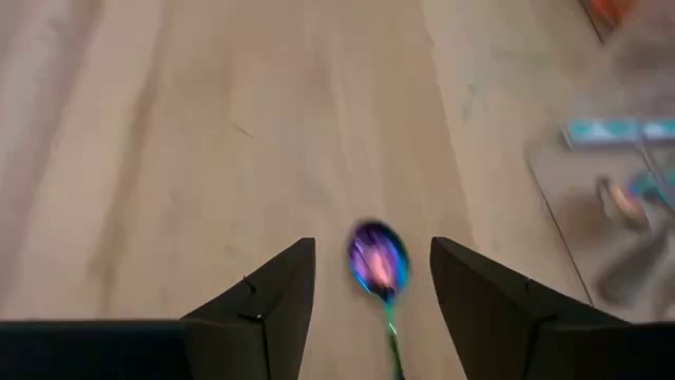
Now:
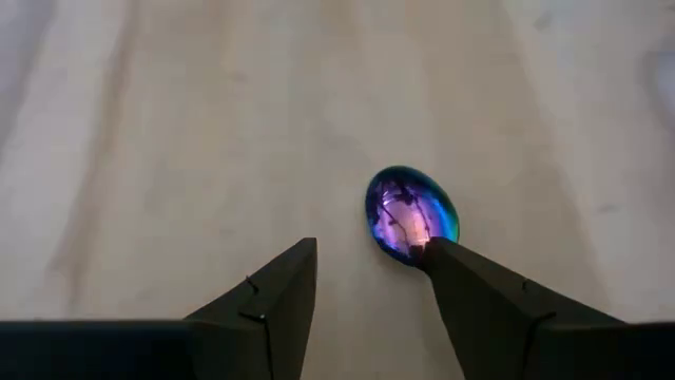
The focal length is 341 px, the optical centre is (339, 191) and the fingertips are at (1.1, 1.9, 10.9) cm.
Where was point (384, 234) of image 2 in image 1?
[358, 273]
